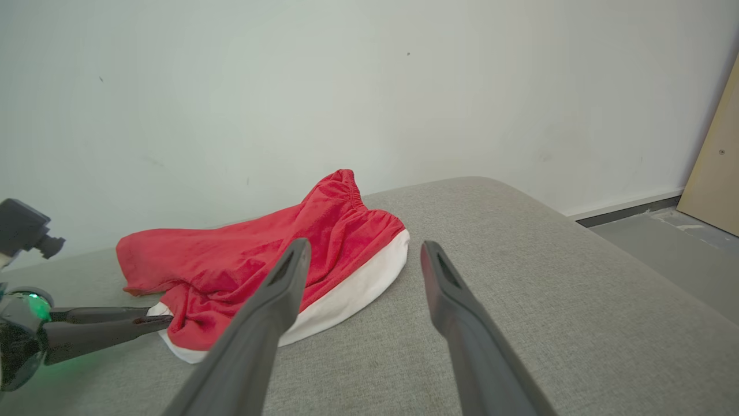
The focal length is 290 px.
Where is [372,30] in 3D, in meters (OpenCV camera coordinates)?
(0.009, -0.324, 0.510)

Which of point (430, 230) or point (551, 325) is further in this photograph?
point (430, 230)

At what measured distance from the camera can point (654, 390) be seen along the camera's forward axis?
0.157 meters

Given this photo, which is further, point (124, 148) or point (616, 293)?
point (124, 148)

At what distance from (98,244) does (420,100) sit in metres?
0.755

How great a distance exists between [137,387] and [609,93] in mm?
950

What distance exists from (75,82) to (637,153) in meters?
1.273

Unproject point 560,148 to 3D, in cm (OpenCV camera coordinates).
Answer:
(47.8, -14.9, 69.0)

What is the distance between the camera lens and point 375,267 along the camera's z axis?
0.246 meters

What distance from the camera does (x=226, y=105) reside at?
1.726 feet

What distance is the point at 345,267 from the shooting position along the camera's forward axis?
24.1 cm

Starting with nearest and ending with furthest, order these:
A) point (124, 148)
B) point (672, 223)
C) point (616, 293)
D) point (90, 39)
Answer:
point (616, 293) → point (90, 39) → point (124, 148) → point (672, 223)

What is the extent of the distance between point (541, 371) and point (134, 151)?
69.6cm

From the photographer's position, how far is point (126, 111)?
502 mm

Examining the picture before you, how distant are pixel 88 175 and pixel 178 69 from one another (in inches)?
11.21

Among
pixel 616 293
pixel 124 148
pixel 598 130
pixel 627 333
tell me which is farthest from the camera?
pixel 598 130

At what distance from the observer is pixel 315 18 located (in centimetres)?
48.8

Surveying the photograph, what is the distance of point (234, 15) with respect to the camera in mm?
467

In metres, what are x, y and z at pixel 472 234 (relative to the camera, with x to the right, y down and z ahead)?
(0.117, 0.029, 0.315)

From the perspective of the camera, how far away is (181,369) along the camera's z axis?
8.02 inches

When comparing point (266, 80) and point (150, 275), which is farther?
point (266, 80)

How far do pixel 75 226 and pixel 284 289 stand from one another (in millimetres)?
769

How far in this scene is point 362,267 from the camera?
243mm
